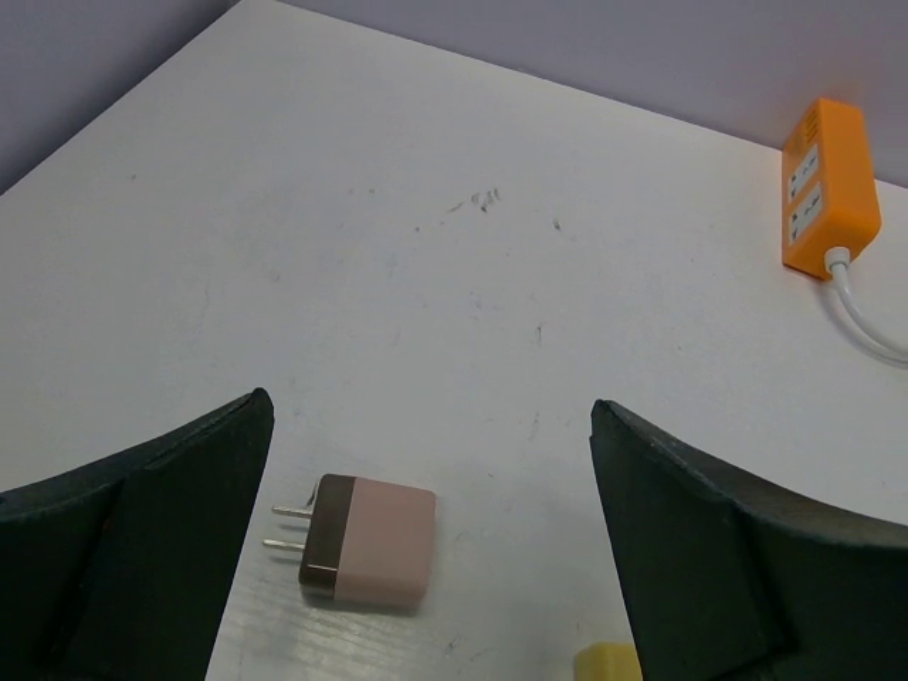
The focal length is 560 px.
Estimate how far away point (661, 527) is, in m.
0.10
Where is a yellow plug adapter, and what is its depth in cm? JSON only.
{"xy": [830, 209], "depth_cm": 33.3}
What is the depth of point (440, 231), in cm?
33.5
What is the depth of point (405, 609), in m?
0.21
